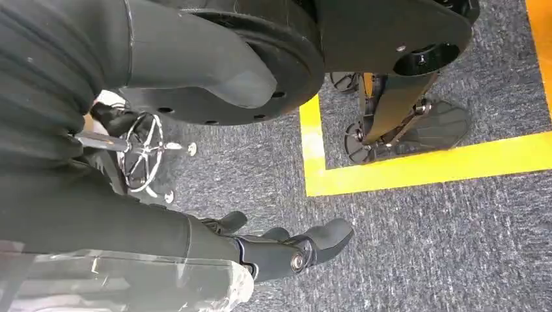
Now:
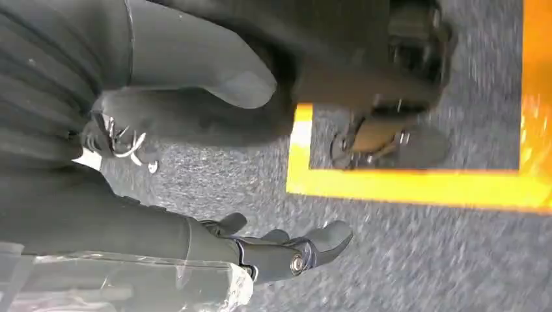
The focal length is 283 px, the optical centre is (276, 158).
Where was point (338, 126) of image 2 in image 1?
[349, 119]
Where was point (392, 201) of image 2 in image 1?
[420, 186]
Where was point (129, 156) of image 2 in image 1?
[144, 190]
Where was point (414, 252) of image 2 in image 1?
[455, 236]
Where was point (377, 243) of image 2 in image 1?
[413, 233]
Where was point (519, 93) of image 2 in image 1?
[532, 49]
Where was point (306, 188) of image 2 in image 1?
[327, 188]
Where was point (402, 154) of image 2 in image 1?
[421, 135]
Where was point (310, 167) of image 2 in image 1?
[327, 167]
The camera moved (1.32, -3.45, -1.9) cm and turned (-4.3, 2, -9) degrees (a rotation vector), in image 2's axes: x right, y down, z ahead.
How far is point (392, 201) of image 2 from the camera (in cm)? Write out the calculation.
In image 1: (420, 186)
Lens distortion: small
Without the rotation = (420, 186) rotated by (4.3, -2, 9) degrees = (402, 185)
Parallax in y = 185 − 201 = -16 px
Pixels from centre = 185 − 158 = 27 px
Depth = (focal length × move down − pixels from centre × move ahead) / parallax = (283 × (-3.45) − 27 × (-1.9)) / (-16) = (-976.35 − (-51.3)) / (-16) = -925.05 / (-16) = 57.8 cm
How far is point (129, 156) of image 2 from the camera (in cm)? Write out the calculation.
In image 1: (144, 190)
Lens distortion: small
Without the rotation = (144, 190) rotated by (4.3, -2, 9) degrees = (130, 147)
Parallax in y = 147 − 156 = -9 px, too small to triangulate
Estimated depth ≈ 112.8 cm
